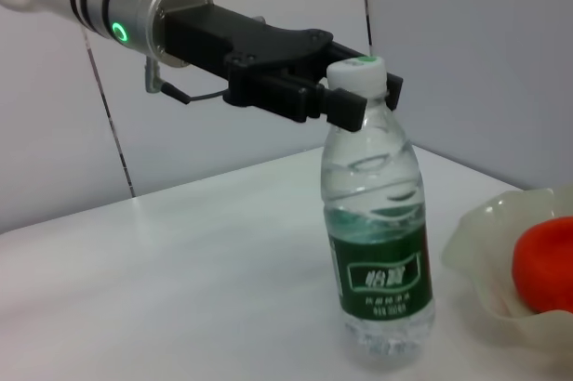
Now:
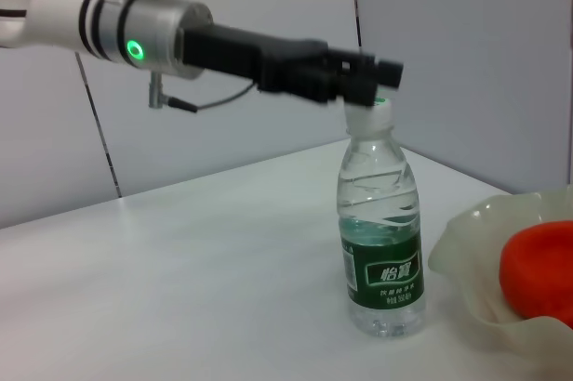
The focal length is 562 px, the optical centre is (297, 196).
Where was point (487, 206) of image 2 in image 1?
[500, 202]
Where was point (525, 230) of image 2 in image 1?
[537, 226]
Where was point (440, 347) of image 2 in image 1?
[453, 342]
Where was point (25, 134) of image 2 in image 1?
[41, 135]
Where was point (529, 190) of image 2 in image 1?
[542, 186]
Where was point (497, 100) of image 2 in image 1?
[508, 97]
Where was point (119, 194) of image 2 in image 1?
[133, 194]
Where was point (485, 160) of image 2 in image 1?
[496, 157]
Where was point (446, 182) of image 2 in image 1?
[458, 179]
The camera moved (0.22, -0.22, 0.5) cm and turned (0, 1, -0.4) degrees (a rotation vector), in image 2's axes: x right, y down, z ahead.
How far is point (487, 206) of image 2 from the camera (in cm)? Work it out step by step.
Match in image 1: (500, 202)
Lens distortion: small
Without the rotation = (500, 202) rotated by (0, -1, 0.4) degrees = (489, 203)
Shift in y = 203 - 206 = -3 px, too small to triangulate
Depth by eye: about 48.3 cm
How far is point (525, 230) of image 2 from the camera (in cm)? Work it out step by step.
Match in image 1: (537, 226)
Lens distortion: small
Without the rotation = (537, 226) rotated by (0, -1, 0.4) degrees = (525, 227)
Shift in y = 227 - 230 = -3 px, too small to triangulate
Depth by eye: about 41.9 cm
